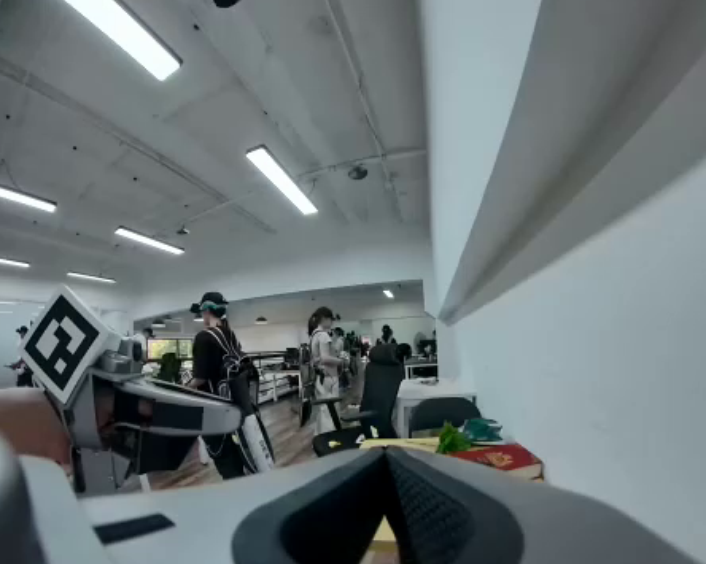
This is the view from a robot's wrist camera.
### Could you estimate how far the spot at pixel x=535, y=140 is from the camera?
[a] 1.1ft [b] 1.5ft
a

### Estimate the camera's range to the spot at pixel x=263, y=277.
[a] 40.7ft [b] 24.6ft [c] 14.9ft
c

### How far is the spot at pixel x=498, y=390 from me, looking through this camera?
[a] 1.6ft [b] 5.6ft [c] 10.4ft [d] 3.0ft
d

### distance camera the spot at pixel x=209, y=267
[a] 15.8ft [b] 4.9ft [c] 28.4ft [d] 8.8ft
a

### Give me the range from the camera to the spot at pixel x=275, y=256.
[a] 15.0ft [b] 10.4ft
a

